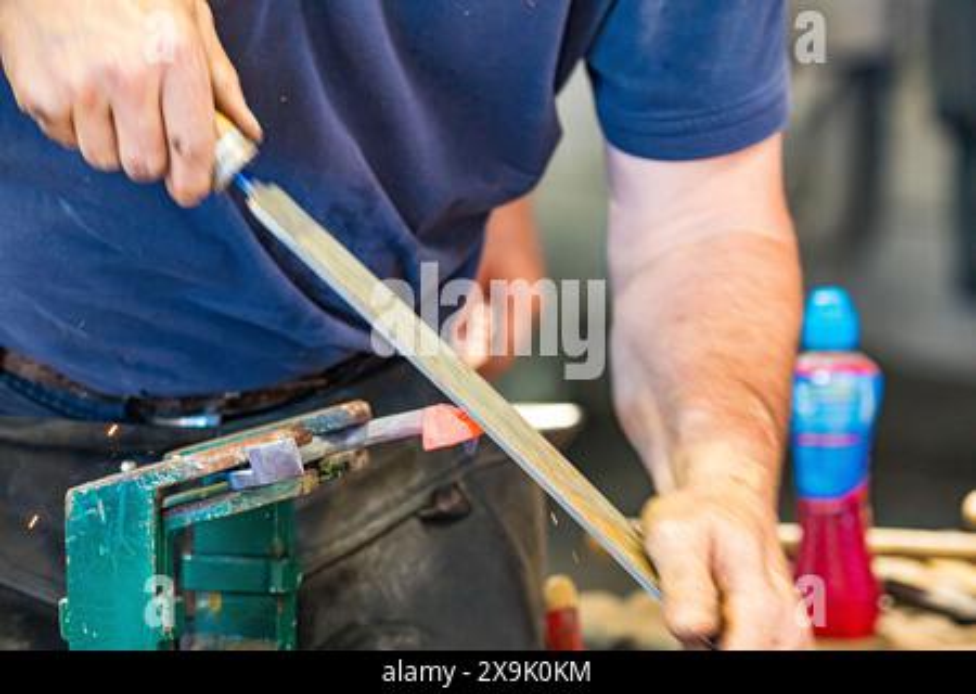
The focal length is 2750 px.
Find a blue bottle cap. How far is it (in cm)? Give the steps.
Position in the image: (831, 322)
Edges: (829, 287), (831, 350)
Span in pixels = sqrt((831 - 829)**2 + (350 - 287)**2) = 63 px
Actual span ~ 4.0 cm
Depth = focal length * actual span / span in pixels = 2750 * 4.0 / 63 = 174.6 cm
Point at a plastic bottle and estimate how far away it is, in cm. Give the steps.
Position in the image: (836, 465)
Edges: (831, 287), (840, 634)
Span in pixels = sqrt((840 - 831)**2 + (634 - 287)**2) = 347 px
Actual span ~ 21.4 cm
Depth = focal length * actual span / span in pixels = 2750 * 21.4 / 347 = 169.6 cm
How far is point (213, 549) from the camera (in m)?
1.299
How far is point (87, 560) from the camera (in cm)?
121.9
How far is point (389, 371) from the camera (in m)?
1.424
